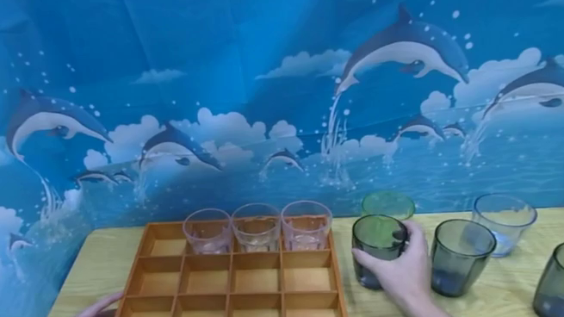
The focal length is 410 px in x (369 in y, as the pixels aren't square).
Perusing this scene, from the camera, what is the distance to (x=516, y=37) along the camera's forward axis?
649 millimetres

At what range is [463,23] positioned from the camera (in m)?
0.635

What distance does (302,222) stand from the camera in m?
0.772

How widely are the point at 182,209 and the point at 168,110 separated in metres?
0.228

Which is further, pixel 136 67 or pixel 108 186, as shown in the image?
pixel 108 186

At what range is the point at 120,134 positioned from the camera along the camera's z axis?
2.284ft

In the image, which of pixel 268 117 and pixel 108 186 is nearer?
pixel 268 117

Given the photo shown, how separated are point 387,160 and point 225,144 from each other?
28.3 centimetres

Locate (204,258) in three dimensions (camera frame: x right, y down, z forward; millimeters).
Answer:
(-134, 192, 683)

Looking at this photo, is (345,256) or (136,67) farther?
(345,256)

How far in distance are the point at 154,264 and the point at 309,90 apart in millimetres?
421

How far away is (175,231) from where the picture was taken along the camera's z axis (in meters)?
0.765

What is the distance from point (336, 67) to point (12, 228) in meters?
0.567

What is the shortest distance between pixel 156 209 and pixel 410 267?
1.573 feet

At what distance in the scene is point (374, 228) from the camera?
667mm

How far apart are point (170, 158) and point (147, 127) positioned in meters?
0.074

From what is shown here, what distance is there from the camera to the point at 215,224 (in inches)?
29.24

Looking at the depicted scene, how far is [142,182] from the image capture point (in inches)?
29.38

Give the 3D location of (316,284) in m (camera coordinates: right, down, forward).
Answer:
(0.056, 0.225, 0.658)

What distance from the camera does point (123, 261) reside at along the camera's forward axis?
721 millimetres

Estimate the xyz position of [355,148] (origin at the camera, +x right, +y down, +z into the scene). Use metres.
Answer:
(0.121, -0.018, 0.714)
